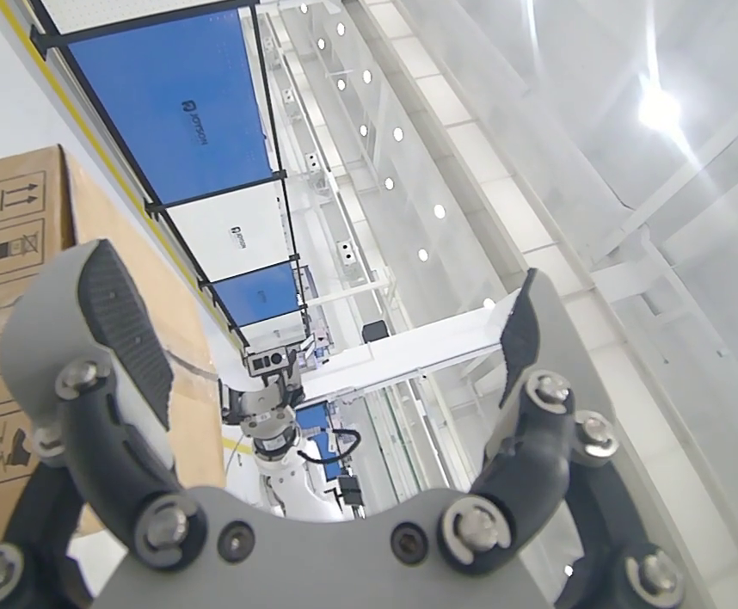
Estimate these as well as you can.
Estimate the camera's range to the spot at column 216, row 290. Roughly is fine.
approx. 450 cm
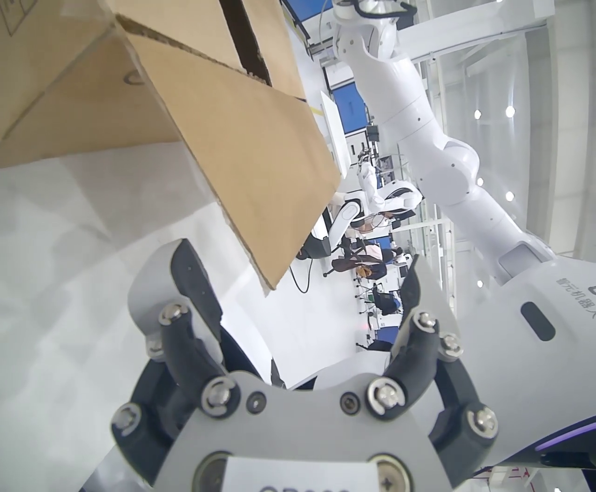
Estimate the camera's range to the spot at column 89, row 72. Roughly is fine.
approx. 10 cm
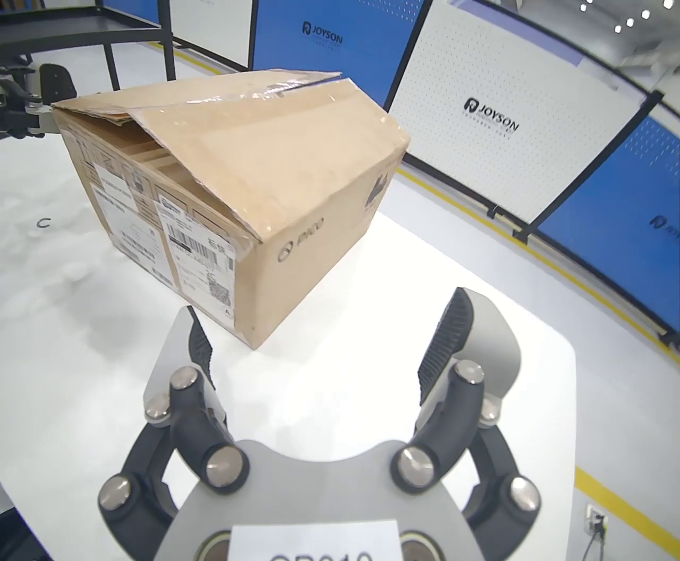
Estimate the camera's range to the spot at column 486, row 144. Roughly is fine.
approx. 188 cm
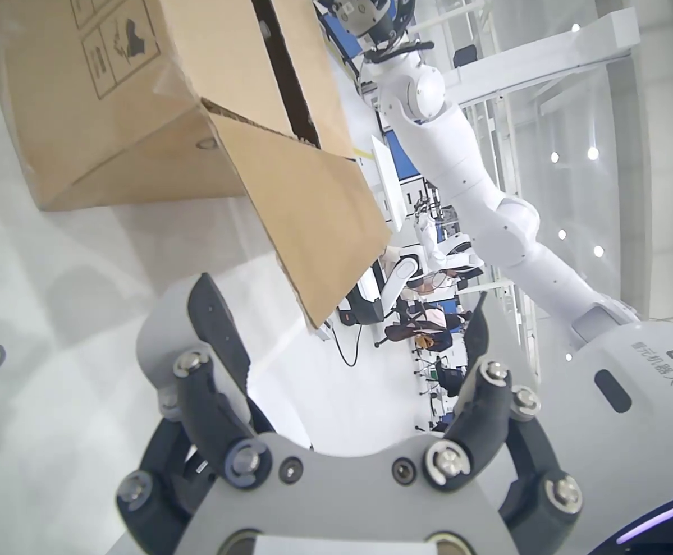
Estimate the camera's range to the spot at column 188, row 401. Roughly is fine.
approx. 7 cm
